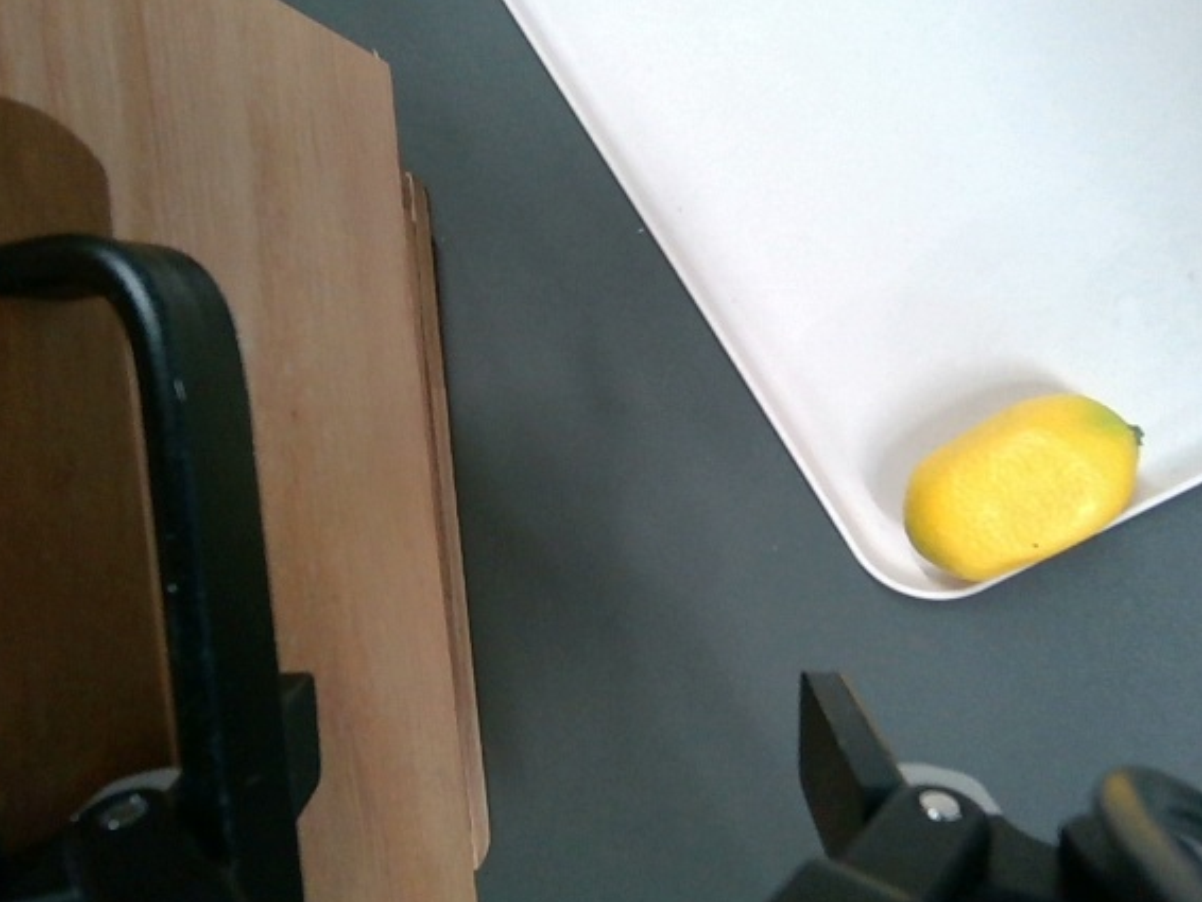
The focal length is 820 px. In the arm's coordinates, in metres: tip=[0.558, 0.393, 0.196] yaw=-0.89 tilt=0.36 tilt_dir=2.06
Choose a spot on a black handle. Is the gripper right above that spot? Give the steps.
Black handle: at (202, 533)
Spot straight below the gripper: (753, 498)
Offset right in the picture ≈ -0.020 m
Offset up in the picture ≈ 0.041 m (measured in the arm's xy plane; from this camera angle, the point appears below the landing spot)
Picture right, in the arm's axes = (cos(yaw), sin(yaw)) = (cos(-0.89), sin(-0.89)) = (0.629, -0.777)
Picture up, in the arm's axes = (-sin(yaw), cos(yaw)) = (0.777, 0.629)
Move = offset right × picture right + offset up × picture up = -0.020 × (0.629, -0.777) + 0.041 × (0.777, 0.629) = (0.019, 0.041) m
New position = tip + move = (0.558, 0.393) + (0.019, 0.041) = (0.577, 0.434) m
Distance to move = √(0.019² + 0.041²) = 0.045 m
Lined up (within 0.02 m)? 0.045 ≥ 0.02, so no
